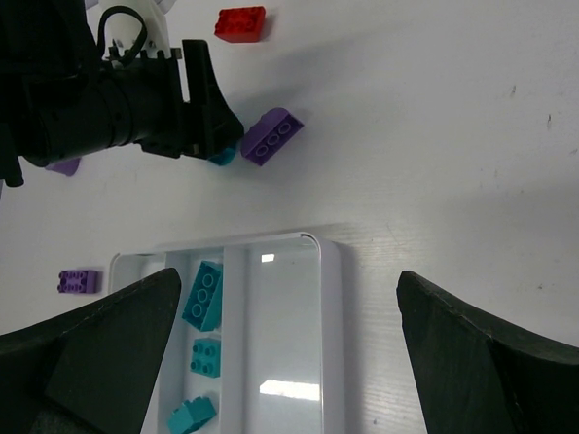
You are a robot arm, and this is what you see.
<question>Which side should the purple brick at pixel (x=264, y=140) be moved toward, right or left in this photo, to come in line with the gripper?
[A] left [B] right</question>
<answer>B</answer>
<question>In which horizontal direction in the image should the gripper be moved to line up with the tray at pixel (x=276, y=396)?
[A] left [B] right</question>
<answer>A</answer>
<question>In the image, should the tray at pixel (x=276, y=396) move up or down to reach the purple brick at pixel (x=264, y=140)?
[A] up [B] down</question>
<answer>A</answer>
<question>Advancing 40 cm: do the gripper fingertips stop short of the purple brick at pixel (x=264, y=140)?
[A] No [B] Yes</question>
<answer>A</answer>
